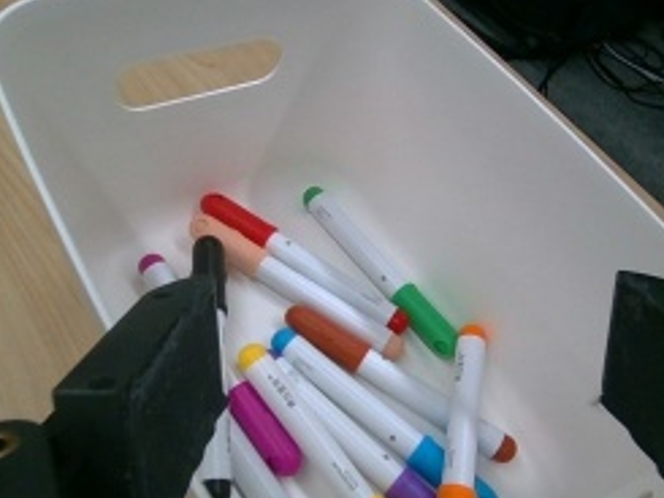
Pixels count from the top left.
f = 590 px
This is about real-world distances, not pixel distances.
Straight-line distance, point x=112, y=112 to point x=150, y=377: 22.5 centimeters.
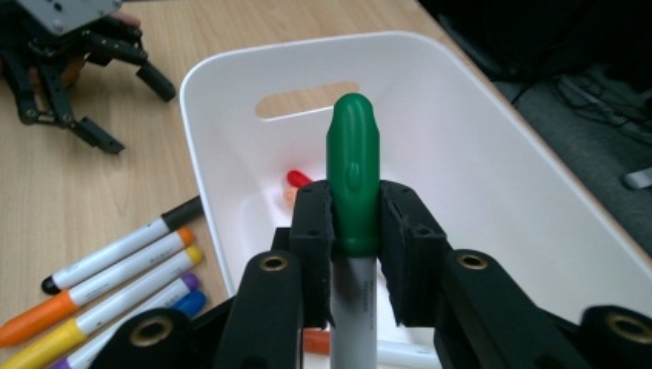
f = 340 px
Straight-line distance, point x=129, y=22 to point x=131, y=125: 9.8 centimeters.
